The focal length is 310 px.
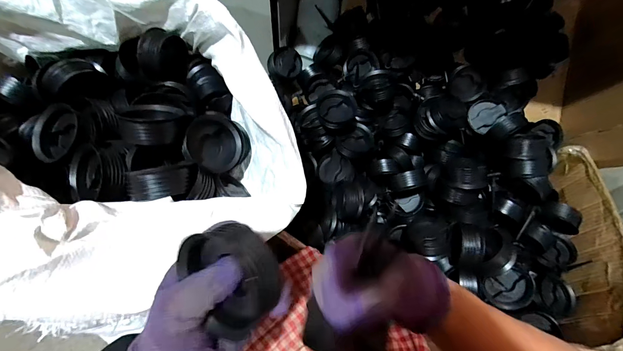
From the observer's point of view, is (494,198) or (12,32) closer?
(12,32)

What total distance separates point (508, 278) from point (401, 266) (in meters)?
0.429

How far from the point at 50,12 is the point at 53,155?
200 mm

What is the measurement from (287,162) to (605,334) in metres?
0.595

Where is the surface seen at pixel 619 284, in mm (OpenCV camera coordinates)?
(525, 185, 521)

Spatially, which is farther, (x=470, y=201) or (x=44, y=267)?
(x=470, y=201)

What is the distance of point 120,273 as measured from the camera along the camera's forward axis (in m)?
0.323

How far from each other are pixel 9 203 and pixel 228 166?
214 millimetres

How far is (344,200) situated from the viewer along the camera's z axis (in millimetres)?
550

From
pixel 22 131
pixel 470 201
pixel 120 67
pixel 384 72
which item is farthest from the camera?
pixel 384 72

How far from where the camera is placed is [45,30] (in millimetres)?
436

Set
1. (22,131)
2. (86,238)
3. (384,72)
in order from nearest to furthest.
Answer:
(86,238) < (22,131) < (384,72)

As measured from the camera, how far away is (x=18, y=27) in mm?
432

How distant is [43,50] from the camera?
465 millimetres

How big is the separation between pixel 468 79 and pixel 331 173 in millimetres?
364

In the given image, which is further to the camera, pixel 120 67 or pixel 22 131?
pixel 120 67

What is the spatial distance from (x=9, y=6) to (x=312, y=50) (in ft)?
1.720

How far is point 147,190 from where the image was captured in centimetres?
32.9

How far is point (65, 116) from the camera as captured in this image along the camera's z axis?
15.96 inches

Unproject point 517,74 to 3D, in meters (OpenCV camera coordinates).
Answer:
(0.426, -0.208, 0.631)

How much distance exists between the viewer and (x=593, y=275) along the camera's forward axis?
574 millimetres

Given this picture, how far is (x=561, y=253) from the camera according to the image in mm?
640

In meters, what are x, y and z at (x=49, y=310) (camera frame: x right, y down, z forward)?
(-0.264, 0.136, 0.309)
